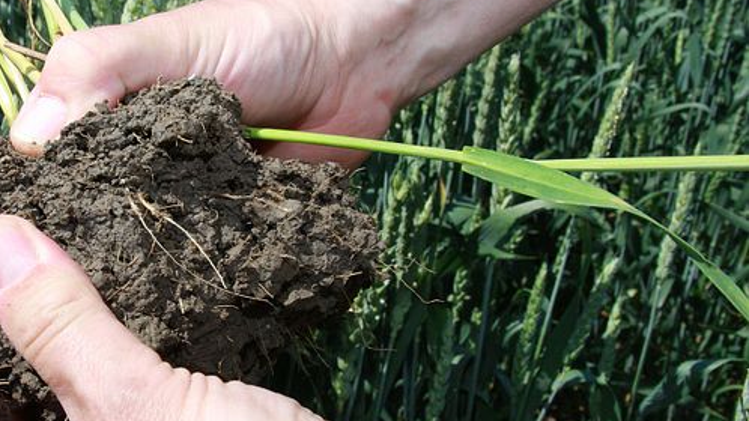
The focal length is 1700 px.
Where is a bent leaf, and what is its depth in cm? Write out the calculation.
Pixel: (588, 196)
Edges: (465, 148), (748, 295)
Size in the image = sqrt((748 - 465)^2 + (295 - 148)^2) = 319 px
Actual size ≈ 9.1 cm
Depth = focal length * actual size / size in the image = 1700 * 9.1 / 319 = 48.5 cm
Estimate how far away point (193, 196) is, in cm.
51.4
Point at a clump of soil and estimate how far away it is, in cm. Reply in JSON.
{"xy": [136, 242], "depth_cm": 49.7}
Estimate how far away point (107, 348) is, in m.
0.460
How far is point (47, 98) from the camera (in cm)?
53.5
